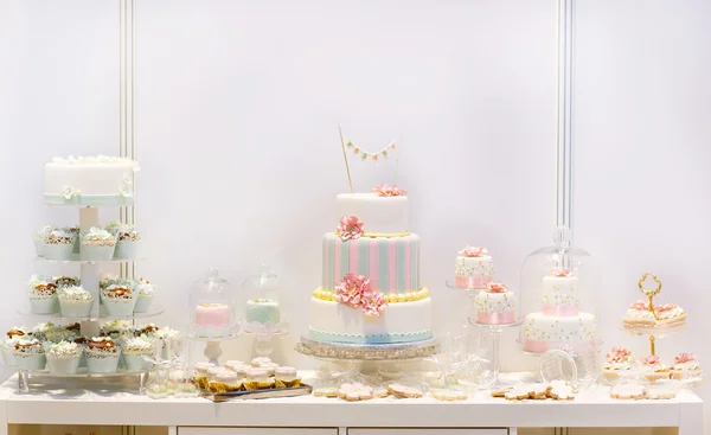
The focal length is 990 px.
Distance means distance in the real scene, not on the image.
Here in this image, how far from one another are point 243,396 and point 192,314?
1.62 feet

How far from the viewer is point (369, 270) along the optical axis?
3.95 metres

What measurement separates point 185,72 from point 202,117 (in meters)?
0.21

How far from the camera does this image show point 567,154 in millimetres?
4340

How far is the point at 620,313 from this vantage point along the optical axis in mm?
4355

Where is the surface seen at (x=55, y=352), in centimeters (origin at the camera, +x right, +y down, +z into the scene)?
(-116, 52, 384)

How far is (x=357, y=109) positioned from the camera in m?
4.34

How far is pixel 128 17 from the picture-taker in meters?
4.33

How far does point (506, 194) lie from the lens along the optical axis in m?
4.36

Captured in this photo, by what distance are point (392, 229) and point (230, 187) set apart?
809mm

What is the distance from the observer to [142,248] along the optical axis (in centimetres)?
436

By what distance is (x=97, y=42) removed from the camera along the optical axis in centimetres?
433

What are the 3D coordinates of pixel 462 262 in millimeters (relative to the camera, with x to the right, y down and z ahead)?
(446, 187, 4125)

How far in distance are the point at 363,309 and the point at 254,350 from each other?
2.26 ft

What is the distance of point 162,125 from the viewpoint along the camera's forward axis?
4.34m

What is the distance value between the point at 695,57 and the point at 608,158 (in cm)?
57

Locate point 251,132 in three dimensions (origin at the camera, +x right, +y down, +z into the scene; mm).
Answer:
(-454, -374, 4344)

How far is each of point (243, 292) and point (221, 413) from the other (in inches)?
25.8
